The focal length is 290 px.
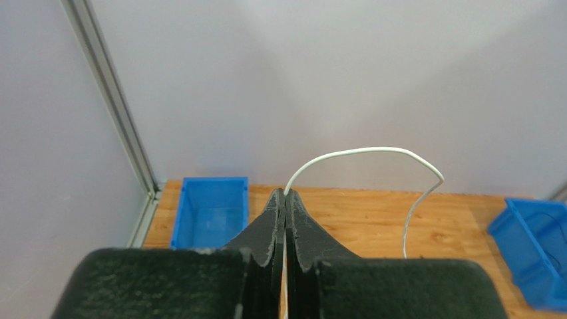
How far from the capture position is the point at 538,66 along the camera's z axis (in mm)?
574

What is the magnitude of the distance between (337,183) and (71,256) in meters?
0.630

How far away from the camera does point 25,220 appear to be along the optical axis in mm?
413

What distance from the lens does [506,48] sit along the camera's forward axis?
54.9 centimetres

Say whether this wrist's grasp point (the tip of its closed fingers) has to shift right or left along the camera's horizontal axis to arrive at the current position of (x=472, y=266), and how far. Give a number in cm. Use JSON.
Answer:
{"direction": "right", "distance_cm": 2.2}

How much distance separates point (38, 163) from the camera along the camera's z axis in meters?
0.429

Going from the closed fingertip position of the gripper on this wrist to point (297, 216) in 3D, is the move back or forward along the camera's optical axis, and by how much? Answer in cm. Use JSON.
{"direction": "back", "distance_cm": 4.4}

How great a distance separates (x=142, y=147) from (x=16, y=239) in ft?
1.169

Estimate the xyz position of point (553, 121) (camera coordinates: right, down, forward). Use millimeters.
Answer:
(629, -97, 673)

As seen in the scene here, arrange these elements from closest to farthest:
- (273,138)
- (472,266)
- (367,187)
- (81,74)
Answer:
(472,266) → (81,74) → (273,138) → (367,187)

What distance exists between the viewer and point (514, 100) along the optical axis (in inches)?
24.82

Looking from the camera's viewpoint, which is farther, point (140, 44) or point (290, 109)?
point (290, 109)

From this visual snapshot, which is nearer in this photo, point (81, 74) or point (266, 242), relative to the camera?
point (266, 242)

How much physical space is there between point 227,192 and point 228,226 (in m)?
0.088

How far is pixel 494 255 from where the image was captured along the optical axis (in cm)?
72.6

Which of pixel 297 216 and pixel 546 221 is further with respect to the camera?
pixel 546 221

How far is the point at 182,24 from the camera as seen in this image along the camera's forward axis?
512mm

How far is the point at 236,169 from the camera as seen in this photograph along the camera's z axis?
2.586ft

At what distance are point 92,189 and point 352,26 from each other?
588 millimetres

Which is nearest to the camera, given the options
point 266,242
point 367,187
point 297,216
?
point 266,242

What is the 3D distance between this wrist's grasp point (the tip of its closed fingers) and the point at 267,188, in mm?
677

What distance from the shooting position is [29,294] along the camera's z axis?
16.80 inches

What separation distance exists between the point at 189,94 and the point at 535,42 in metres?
0.691

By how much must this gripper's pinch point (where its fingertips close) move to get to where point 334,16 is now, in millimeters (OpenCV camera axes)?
(83, -276, 357)

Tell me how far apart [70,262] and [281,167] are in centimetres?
48.8

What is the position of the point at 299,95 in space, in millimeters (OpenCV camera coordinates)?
(24, -144, 620)

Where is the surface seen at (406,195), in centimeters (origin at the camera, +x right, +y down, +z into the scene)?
(35.0, 9.9, 84.3)
